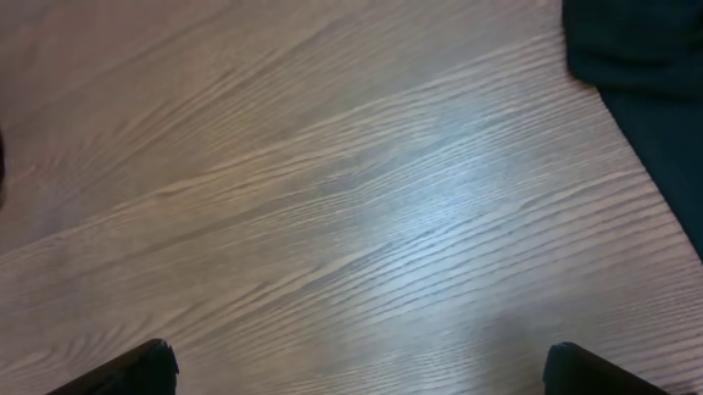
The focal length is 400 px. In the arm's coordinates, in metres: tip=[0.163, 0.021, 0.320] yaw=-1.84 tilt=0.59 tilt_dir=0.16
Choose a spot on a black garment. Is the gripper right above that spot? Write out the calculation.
Black garment: at (662, 50)
Where the gripper would land: (447, 283)
Offset right in the image ≈ 0.191 m
Offset up in the image ≈ 0.208 m
Image right, in the arm's axes = (cos(yaw), sin(yaw)) = (cos(-1.84), sin(-1.84)) = (-0.266, -0.964)
Image up, in the arm's axes = (-sin(yaw), cos(yaw)) = (0.964, -0.266)
Move = offset right × image right + offset up × image up = 0.191 × (-0.266, -0.964) + 0.208 × (0.964, -0.266) = (0.150, -0.239) m
New position = tip + move = (0.163, 0.021) + (0.150, -0.239) = (0.313, -0.218) m
Length of the move = √(0.150² + (-0.239)²) = 0.282 m
Lined up (within 0.02 m)? 0.282 ≥ 0.02, so no
